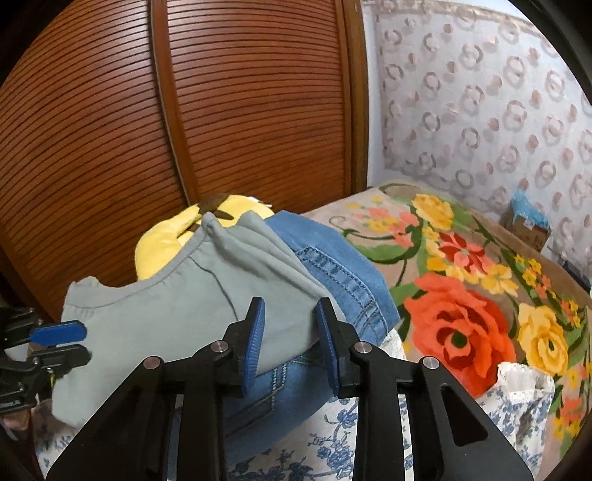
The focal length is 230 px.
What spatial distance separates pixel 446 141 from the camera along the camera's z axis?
1230mm

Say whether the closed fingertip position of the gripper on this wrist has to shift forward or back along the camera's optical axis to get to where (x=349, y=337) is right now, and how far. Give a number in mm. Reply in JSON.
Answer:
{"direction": "back", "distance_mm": 42}

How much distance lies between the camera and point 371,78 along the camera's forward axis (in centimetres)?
139.9

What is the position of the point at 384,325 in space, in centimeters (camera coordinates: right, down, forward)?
(6.0, 5.1, 12.9)

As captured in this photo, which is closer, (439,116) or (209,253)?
(209,253)

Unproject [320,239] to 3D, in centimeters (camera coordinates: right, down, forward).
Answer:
(2.3, -0.4, 17.0)

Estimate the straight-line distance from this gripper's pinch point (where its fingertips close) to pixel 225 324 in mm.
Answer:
44

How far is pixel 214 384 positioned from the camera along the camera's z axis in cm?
6.1

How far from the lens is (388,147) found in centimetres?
167.3

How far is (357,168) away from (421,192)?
33.7cm

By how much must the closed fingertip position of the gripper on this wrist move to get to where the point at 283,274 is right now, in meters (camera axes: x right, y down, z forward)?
(-0.005, -0.018, 0.014)

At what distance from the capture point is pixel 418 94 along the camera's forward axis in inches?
47.32

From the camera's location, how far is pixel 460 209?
0.800m

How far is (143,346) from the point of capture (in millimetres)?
121

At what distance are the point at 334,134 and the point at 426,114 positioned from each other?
1037mm

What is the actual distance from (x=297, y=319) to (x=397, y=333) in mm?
436

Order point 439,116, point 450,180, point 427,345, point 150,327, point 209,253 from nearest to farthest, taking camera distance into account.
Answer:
1. point 150,327
2. point 209,253
3. point 427,345
4. point 439,116
5. point 450,180

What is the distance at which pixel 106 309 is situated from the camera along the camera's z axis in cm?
14.2

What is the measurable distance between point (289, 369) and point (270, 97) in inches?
28.78

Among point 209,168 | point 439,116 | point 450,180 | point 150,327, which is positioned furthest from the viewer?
point 450,180

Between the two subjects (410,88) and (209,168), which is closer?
(209,168)

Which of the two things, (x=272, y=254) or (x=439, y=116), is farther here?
(x=439, y=116)

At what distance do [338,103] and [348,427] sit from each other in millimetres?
973

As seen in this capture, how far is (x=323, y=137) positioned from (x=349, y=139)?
15.9 cm

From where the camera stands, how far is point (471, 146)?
3.537 ft

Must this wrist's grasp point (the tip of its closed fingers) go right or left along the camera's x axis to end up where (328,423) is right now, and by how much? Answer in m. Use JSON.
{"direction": "right", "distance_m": 0.031}

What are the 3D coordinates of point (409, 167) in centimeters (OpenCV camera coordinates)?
(96.9, -63.3, 160.2)
